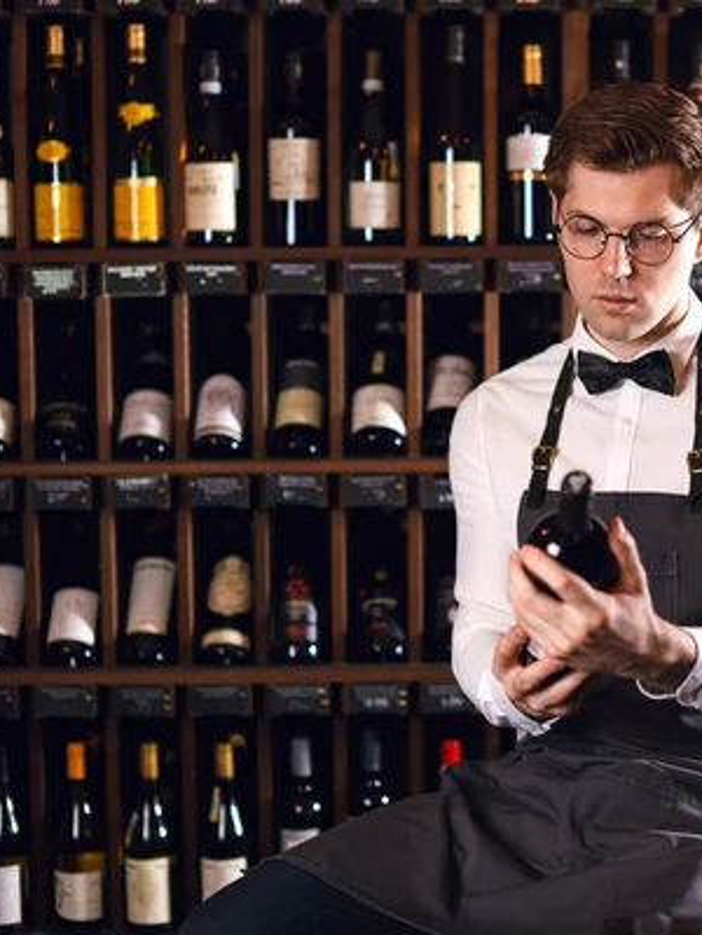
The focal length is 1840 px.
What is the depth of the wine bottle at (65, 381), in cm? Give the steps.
Opposite edges: (65, 302), (65, 461)
Physical size ~ 28.2 cm
Apparent size = 461 - 302 = 159 px
Distance from the camera = focal length * physical size / apparent size = 1840 * 28.2 / 159 = 326.3 cm
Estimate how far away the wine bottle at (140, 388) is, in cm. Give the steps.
Opposite edges: (143, 318), (143, 460)
Physical size ~ 23.4 cm
Apparent size = 460 - 318 = 142 px
Distance from the camera = focal length * physical size / apparent size = 1840 * 23.4 / 142 = 303.2 cm
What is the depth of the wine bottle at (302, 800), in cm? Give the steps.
Opposite edges: (302, 735), (302, 842)
Physical size ~ 18.3 cm
Apparent size = 842 - 735 = 107 px
Distance from the camera = focal length * physical size / apparent size = 1840 * 18.3 / 107 = 314.7 cm
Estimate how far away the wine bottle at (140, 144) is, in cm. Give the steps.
Opposite edges: (134, 17), (138, 245)
Physical size ~ 38.1 cm
Apparent size = sqrt((138 - 134)**2 + (245 - 17)**2) = 228 px
Distance from the camera = focal length * physical size / apparent size = 1840 * 38.1 / 228 = 307.5 cm
